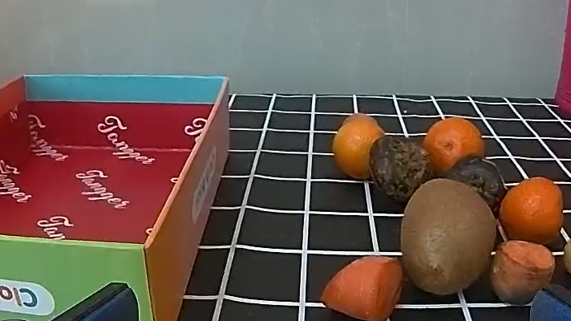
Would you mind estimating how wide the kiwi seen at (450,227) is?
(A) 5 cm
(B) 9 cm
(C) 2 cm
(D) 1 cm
A
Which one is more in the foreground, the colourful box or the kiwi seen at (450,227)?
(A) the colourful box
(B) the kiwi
B
